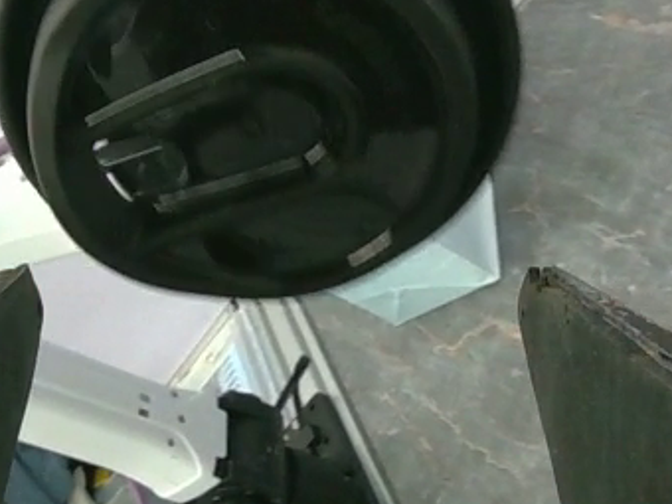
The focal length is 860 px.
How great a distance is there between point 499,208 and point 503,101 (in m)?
0.557

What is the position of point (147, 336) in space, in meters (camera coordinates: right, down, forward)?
(-0.207, 0.092, 0.934)

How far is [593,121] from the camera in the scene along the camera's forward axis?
2.118 feet

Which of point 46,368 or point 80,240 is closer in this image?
point 80,240

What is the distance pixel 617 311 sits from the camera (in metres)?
0.121

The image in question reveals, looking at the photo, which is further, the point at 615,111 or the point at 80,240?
the point at 615,111

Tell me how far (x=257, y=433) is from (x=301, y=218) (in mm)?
488

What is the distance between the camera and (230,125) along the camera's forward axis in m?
0.132

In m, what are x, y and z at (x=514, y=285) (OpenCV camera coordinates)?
(0.131, 0.024, 0.644)

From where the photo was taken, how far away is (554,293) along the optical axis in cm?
13.4

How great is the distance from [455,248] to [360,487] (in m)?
0.197

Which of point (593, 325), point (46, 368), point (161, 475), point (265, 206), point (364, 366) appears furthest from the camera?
point (364, 366)

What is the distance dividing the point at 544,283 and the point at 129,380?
0.452 m

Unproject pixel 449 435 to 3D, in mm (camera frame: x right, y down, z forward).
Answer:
(81, 132, 635)

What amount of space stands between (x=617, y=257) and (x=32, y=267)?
558mm

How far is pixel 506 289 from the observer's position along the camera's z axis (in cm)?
64.8

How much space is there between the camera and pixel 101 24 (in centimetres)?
11.9

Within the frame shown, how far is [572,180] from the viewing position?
2.097 feet

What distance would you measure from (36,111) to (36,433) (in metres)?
0.434

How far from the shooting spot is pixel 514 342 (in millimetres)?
624

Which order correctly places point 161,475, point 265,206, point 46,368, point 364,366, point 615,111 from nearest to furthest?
point 265,206, point 46,368, point 161,475, point 615,111, point 364,366

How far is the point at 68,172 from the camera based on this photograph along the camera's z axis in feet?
0.439

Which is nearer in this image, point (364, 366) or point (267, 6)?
point (267, 6)
